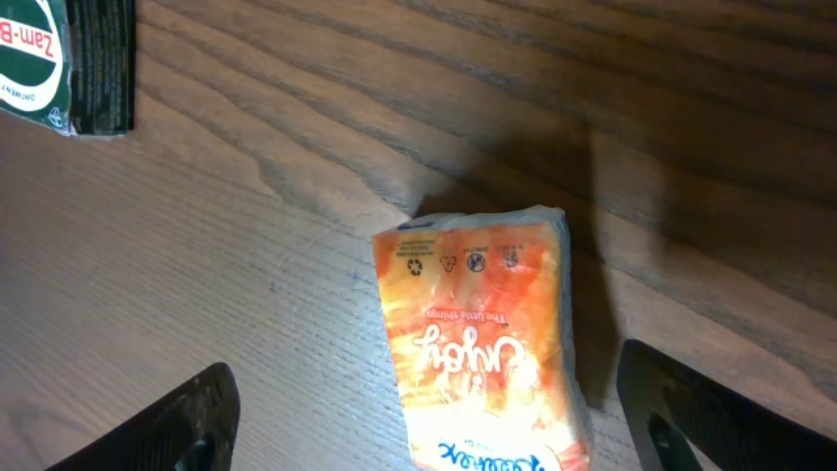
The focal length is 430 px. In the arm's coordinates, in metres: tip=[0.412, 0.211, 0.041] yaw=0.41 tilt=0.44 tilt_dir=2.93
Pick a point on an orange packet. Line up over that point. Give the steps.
Orange packet: pixel (472, 268)
Going straight down, the gripper lands at: (438, 356)
Offset right in the picture: about 0.009 m
Offset up in the picture: about 0.025 m
Picture right, in the arm's axes = (cos(yaw), sin(yaw)) = (cos(0.41), sin(0.41)) = (0.917, 0.399)
Picture up, in the arm's axes = (-sin(yaw), cos(yaw)) = (-0.399, 0.917)
Move = offset right * picture right + offset up * picture up = 0.009 * (0.917, 0.399) + 0.025 * (-0.399, 0.917) = (-0.002, 0.027) m
Target = tip + move = (0.412, 0.211) + (-0.002, 0.027) = (0.410, 0.238) m
Distance to move = sqrt((-0.002)^2 + 0.027^2) = 0.027 m
Lined up before the move (within 0.02 m)? 0.027 >= 0.02, so no
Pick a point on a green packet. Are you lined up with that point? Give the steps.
Green packet: pixel (66, 37)
Going straight down, the gripper lands at: (438, 356)
Offset right in the picture: about -0.141 m
Offset up in the picture: about 0.092 m
Picture right, in the arm's axes = (cos(yaw), sin(yaw)) = (cos(0.41), sin(0.41)) = (0.917, 0.399)
Picture up, in the arm's axes = (-sin(yaw), cos(yaw)) = (-0.399, 0.917)
Move = offset right * picture right + offset up * picture up = -0.141 * (0.917, 0.399) + 0.092 * (-0.399, 0.917) = (-0.166, 0.028) m
Target = tip + move = (0.412, 0.211) + (-0.166, 0.028) = (0.246, 0.239) m
Distance to move = sqrt((-0.166)^2 + 0.028^2) = 0.168 m
Lined up (within 0.02 m)? 0.168 >= 0.02, so no
